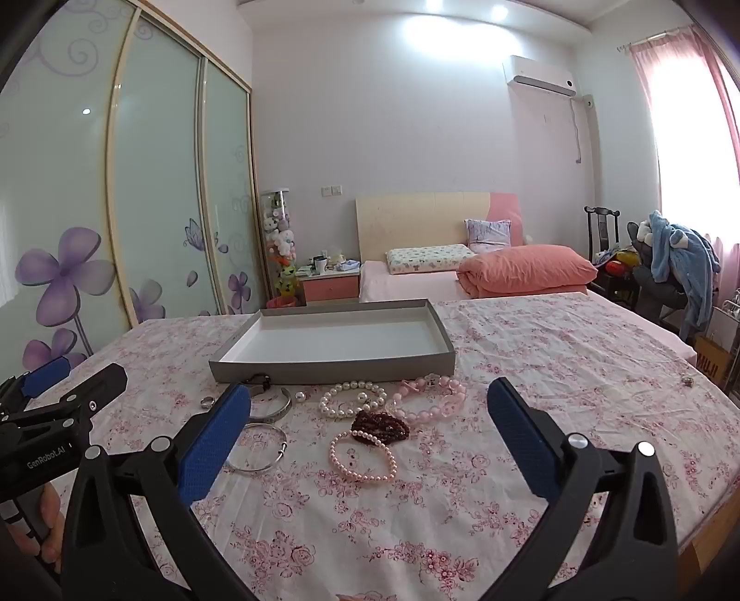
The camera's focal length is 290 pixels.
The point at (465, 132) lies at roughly 2.1 meters from the camera.
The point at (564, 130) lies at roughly 2.1 meters from the camera.
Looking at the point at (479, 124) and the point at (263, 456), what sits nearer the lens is the point at (263, 456).
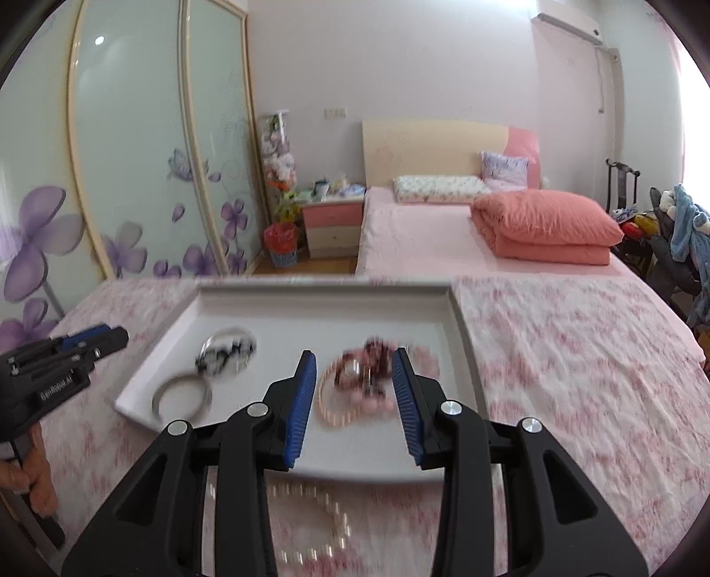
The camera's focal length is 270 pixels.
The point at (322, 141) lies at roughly 2.0 meters from the camera.
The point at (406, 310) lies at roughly 0.3 meters from the camera.
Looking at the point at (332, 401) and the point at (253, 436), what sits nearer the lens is the point at (253, 436).
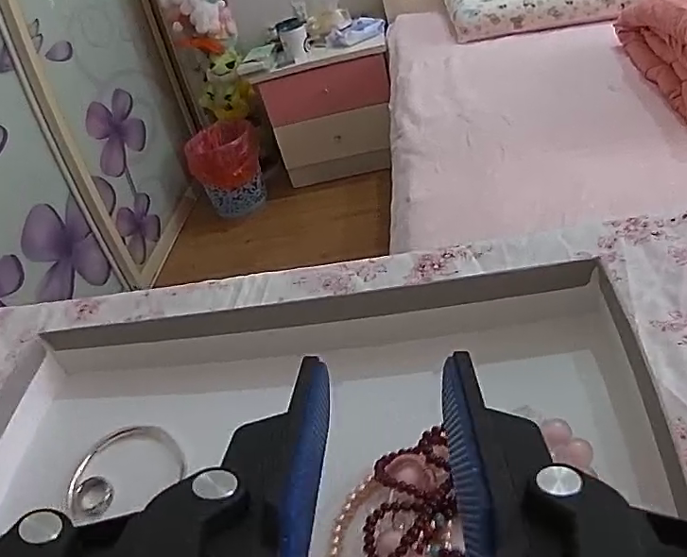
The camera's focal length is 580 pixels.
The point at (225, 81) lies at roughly 2.0 meters from the camera.
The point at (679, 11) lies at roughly 0.9 meters from the camera.
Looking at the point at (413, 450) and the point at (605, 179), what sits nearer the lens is the point at (413, 450).
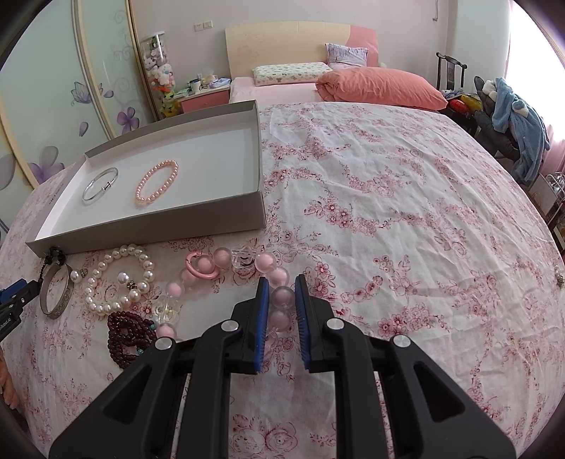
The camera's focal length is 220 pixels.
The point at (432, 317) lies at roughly 0.1 meters from the camera.
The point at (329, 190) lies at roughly 0.2 meters from the camera.
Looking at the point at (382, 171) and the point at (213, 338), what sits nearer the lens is the point at (213, 338).
